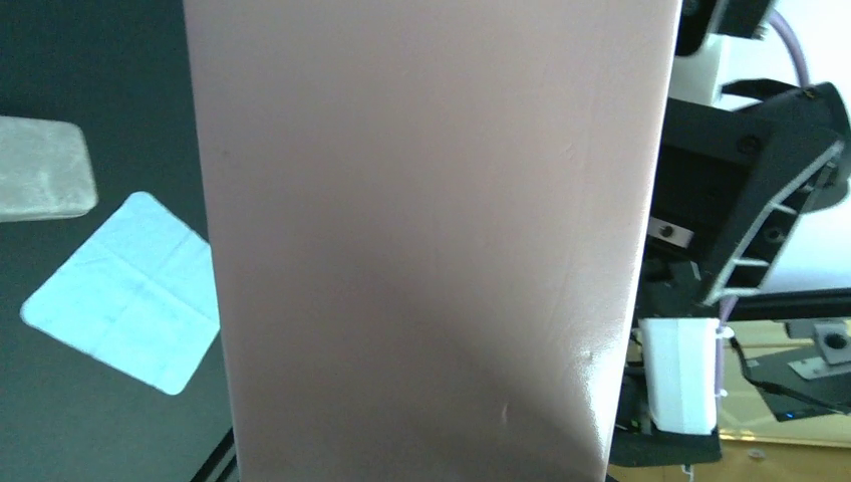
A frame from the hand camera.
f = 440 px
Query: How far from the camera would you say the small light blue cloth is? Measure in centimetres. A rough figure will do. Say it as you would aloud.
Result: Thirty-six centimetres
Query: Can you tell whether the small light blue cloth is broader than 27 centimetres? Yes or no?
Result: No
